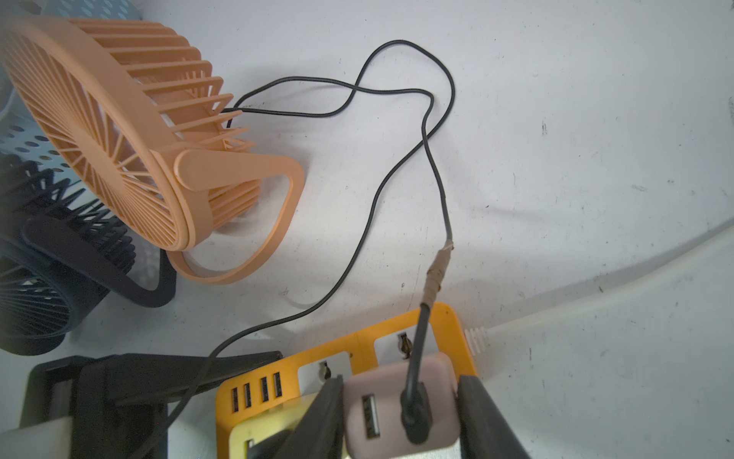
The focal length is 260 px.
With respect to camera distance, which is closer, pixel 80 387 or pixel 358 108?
pixel 80 387

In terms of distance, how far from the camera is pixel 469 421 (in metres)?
0.07

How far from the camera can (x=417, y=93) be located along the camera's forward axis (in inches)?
8.29

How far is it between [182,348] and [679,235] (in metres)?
0.34

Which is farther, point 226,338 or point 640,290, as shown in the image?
point 226,338

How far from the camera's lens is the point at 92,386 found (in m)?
0.12

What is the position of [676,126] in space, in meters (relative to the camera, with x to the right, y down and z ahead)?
(0.177, -0.063, 0.153)

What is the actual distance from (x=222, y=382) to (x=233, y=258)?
0.09 meters

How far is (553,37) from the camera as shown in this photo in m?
0.19

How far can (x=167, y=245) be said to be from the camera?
180mm

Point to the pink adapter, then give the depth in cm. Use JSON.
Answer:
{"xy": [436, 377], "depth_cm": 8.1}

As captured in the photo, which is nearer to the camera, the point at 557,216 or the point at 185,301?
the point at 557,216

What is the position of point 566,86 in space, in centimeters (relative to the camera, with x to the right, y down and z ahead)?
(12.9, -9.8, 17.8)

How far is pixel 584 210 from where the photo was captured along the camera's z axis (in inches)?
6.09

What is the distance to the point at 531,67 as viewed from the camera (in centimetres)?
18.9

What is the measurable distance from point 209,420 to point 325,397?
172 millimetres

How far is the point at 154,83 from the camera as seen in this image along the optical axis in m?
0.13

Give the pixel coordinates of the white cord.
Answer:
(595, 304)

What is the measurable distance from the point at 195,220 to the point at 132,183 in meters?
0.04
